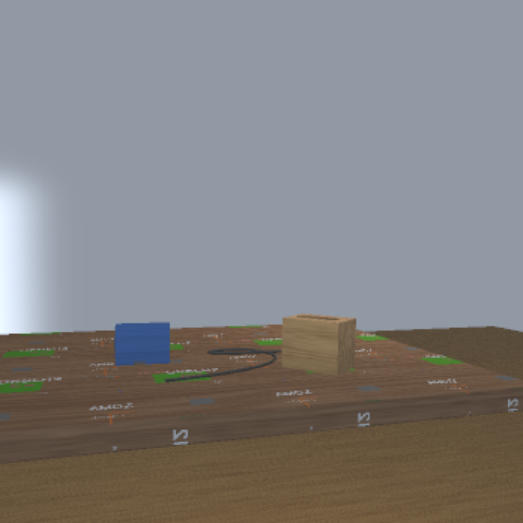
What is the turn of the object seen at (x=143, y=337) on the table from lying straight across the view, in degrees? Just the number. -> 73
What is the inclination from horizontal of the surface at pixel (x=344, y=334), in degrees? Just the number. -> 90
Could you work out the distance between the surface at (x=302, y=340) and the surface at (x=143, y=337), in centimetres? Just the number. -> 22.2
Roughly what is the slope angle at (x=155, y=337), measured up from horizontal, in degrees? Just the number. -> 90
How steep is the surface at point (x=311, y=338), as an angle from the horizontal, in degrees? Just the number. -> 90
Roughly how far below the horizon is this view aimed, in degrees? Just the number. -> 1
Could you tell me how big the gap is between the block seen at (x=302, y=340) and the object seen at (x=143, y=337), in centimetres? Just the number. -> 15.9
